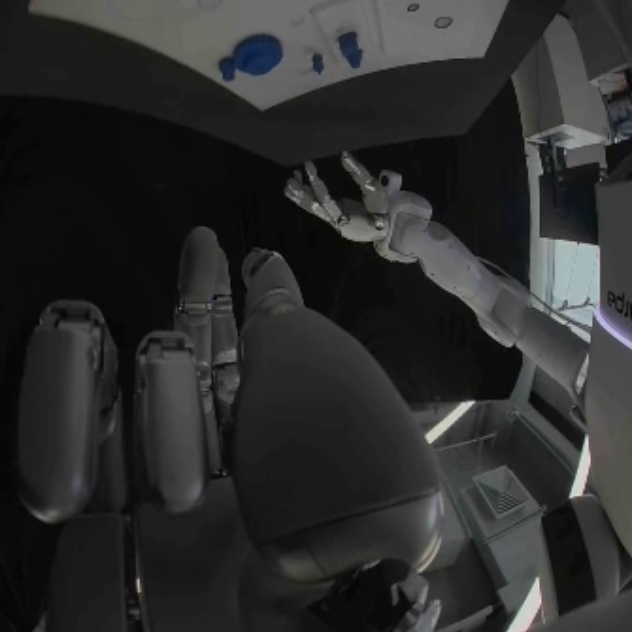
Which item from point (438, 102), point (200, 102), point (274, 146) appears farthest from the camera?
point (274, 146)

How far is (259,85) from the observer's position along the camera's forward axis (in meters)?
0.329

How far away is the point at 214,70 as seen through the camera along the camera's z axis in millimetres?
261

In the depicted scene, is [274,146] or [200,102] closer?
[200,102]

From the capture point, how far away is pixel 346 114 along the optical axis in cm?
49.3

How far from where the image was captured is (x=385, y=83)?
1.246 ft

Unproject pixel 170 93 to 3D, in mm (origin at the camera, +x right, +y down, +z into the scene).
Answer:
(-196, -264, 273)

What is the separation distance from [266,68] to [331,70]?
0.375 ft

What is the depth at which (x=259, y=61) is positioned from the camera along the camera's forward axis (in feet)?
0.813

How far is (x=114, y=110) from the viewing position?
245 millimetres

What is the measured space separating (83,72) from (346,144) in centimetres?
66.3

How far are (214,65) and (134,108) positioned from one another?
14.2 cm

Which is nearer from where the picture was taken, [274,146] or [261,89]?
[261,89]

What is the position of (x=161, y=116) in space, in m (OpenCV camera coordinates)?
(-0.243, -0.273, 0.319)

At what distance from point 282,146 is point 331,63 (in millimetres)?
358

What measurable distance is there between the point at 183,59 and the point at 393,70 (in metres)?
0.313

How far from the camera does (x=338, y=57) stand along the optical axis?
0.290 meters

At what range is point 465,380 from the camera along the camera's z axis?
1.453 m

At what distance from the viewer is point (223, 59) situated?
244 millimetres

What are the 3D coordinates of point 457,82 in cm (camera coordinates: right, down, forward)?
(27.8, -33.8, 36.6)

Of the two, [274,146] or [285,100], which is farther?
[274,146]

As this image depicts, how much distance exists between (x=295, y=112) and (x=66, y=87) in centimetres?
39.8

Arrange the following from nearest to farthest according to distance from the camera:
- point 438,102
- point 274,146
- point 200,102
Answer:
point 200,102 → point 438,102 → point 274,146
